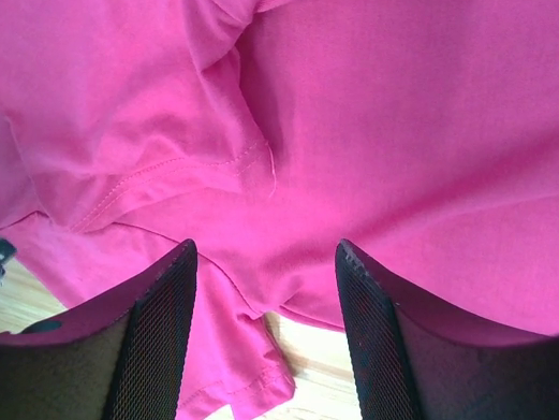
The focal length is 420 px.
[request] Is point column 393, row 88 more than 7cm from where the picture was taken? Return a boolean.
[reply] True
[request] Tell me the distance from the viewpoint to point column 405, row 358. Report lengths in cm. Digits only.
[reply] 7.9
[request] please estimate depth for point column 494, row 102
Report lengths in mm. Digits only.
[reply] 156
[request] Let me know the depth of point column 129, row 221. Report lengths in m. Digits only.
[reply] 0.251
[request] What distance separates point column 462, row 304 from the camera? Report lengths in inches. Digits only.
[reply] 7.9
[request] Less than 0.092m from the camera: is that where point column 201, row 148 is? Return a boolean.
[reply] False
